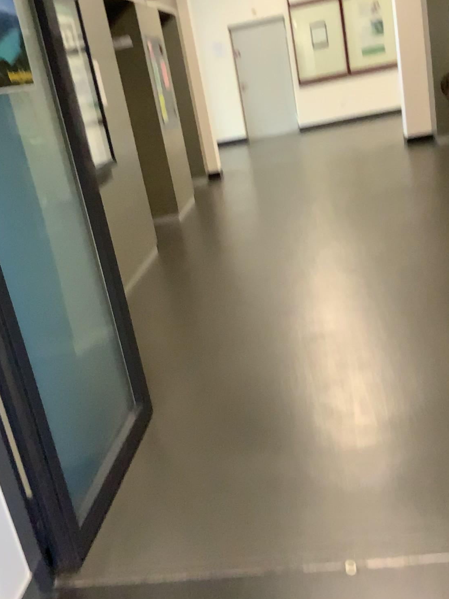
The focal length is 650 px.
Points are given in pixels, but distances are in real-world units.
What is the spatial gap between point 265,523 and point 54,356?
85 cm

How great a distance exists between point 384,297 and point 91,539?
2144 millimetres

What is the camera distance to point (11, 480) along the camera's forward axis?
71.3 inches

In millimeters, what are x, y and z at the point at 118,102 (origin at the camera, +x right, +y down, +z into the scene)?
(-796, -1483, 4886)

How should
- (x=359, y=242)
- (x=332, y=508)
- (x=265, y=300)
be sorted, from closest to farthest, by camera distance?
(x=332, y=508) < (x=265, y=300) < (x=359, y=242)

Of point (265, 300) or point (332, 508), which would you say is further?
point (265, 300)

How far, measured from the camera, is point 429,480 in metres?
2.09

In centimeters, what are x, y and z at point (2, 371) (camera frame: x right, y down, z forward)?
(-61, 20, 180)

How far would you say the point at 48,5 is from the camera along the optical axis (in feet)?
7.47

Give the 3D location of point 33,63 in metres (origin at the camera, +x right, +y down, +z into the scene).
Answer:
(-0.65, -0.80, 2.21)

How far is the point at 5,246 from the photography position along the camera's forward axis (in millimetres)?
1837

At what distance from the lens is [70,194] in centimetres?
238

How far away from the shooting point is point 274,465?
2.33 metres

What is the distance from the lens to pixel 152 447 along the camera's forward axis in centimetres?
259

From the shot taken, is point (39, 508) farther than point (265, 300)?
No

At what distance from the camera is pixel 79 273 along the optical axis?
7.83 feet

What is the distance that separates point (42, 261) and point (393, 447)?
53.5 inches

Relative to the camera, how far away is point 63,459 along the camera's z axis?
2.10 metres

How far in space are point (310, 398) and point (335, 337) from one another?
59cm

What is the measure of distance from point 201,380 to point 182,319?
2.86 feet

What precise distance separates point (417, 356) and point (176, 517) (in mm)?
1344

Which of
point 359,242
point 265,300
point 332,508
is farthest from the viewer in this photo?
point 359,242
